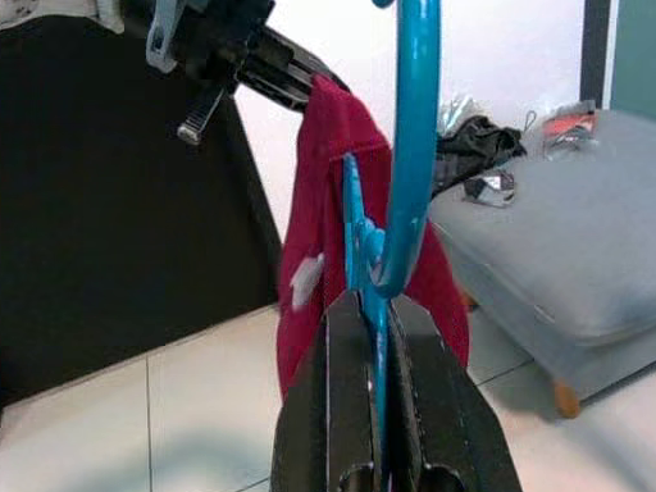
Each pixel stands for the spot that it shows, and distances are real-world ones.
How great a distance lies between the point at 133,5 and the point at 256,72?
77mm

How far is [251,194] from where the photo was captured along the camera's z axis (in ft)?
3.679

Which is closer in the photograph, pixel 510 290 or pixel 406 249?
pixel 406 249

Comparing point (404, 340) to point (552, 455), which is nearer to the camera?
point (404, 340)

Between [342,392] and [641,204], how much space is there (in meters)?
0.962

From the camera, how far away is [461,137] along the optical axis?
1.062m

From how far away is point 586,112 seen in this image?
1175 mm

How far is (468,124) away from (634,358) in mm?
544

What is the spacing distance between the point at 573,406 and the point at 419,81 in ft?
3.439

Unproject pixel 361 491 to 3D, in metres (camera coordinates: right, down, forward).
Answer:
(0.004, 0.030, 0.065)

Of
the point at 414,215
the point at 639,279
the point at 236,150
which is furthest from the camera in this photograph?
the point at 236,150

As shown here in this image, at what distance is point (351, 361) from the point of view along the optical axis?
7.7cm

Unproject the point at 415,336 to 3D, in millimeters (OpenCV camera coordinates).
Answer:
(14, 14, 82)

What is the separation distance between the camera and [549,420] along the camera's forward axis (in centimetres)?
99.3

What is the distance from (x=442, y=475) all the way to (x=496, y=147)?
1.063m

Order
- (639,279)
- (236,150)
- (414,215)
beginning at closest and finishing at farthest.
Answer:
(414,215) < (639,279) < (236,150)

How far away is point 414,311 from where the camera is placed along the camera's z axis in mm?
87

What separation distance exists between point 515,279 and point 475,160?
29.9 cm

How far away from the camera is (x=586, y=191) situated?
92.2cm

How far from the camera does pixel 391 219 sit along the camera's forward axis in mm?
66

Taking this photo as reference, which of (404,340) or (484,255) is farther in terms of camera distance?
(484,255)

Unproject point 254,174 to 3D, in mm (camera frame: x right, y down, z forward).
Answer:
(-155, -151, 1099)

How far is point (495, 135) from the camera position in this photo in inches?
42.02
